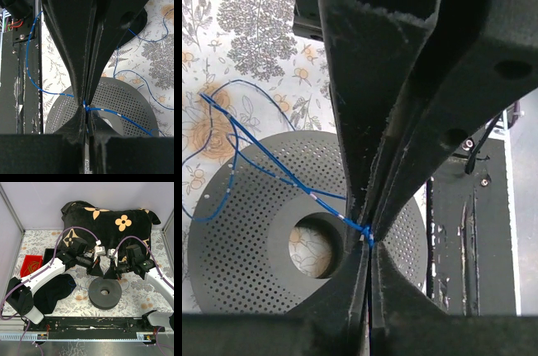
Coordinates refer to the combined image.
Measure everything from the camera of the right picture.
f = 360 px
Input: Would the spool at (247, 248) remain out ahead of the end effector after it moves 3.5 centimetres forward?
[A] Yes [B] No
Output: A
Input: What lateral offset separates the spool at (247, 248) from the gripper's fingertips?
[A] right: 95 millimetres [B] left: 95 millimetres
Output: B
